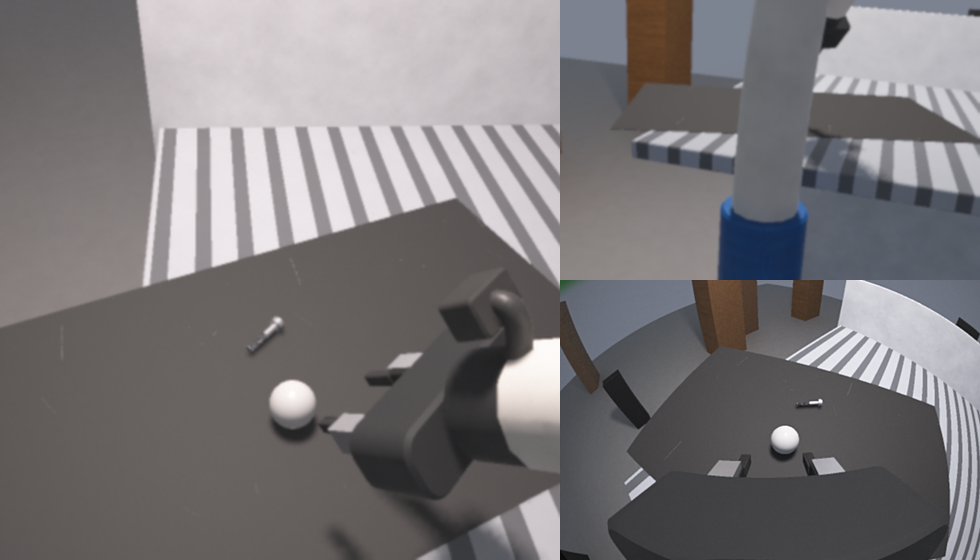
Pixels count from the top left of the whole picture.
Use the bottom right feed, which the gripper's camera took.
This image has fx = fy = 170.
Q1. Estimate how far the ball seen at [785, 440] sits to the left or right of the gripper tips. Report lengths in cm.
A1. right by 1.1 cm

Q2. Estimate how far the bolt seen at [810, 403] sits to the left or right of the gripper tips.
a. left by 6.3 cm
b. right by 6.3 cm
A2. b

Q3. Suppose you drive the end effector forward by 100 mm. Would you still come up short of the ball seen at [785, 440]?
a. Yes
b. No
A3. b

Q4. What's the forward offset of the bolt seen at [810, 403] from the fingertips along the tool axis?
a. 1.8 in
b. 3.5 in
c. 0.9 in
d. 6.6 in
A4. d

